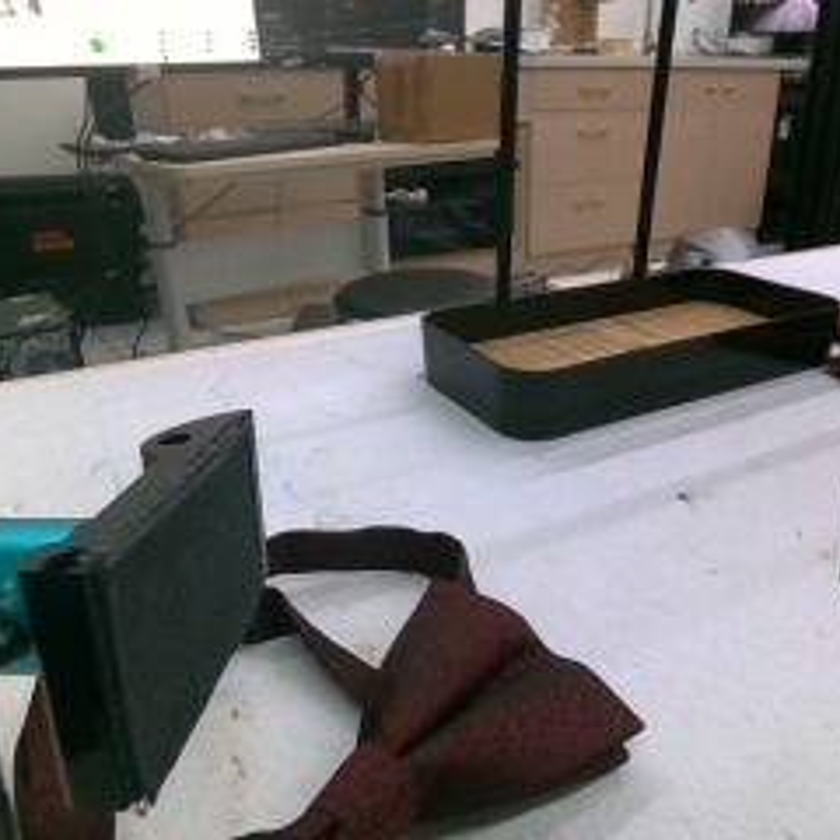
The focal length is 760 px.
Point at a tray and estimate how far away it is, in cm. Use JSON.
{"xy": [666, 358], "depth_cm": 32.3}
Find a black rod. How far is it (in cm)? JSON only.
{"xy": [656, 131], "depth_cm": 41.5}
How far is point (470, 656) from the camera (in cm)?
16.1
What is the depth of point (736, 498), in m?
0.264
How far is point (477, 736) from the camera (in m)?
0.144
